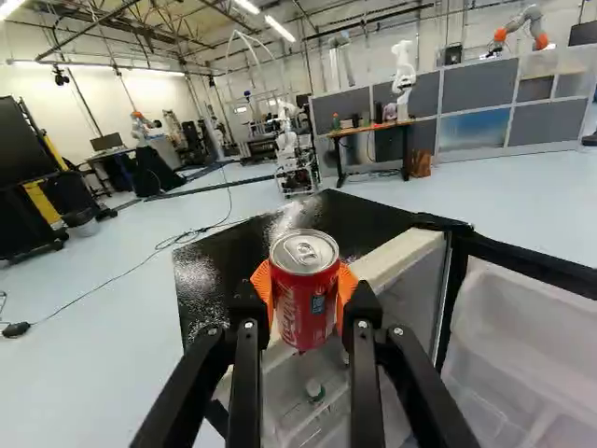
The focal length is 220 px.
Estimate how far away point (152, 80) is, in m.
6.34
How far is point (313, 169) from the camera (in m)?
3.23
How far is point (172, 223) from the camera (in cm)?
305.3
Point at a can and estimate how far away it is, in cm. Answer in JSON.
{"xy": [303, 256], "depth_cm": 16.8}
